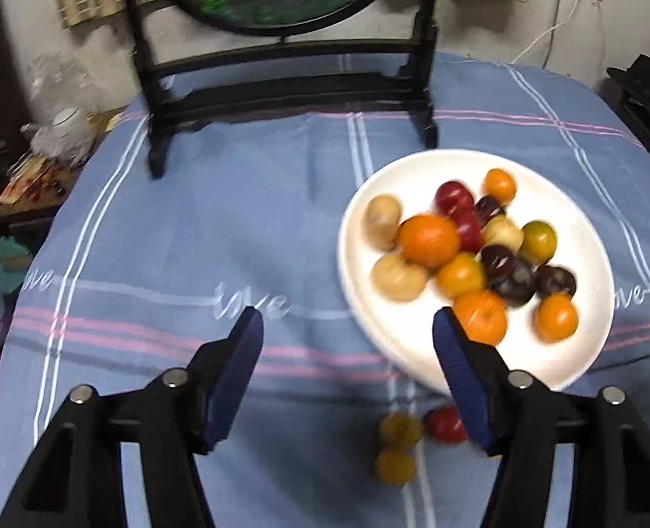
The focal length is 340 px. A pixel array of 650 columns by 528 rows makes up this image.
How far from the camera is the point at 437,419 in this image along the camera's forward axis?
202mm

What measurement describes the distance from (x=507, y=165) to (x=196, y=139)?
1.242 ft

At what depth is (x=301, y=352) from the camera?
24.2cm

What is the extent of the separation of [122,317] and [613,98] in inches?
66.84

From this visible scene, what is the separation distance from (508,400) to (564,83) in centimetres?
68.9

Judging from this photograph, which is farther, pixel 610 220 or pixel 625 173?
pixel 625 173

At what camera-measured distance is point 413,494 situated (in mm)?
190

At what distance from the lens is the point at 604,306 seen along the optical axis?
0.223m

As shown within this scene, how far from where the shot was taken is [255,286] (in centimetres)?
27.6

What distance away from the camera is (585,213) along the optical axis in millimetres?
306

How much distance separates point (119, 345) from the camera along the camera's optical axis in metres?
0.243

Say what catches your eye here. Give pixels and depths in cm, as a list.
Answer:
- white plate [589, 338]: 21.5 cm
- blue striped tablecloth [235, 227]: 31.4 cm

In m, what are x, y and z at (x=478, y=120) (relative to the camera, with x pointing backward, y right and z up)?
(-0.400, 0.209, 0.192)

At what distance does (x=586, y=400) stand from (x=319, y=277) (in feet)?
0.766

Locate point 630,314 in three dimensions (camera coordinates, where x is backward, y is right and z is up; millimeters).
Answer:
(-238, 305, -64)

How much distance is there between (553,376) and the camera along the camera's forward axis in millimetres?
203

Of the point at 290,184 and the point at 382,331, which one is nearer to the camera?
the point at 382,331

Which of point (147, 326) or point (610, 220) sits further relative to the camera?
point (610, 220)
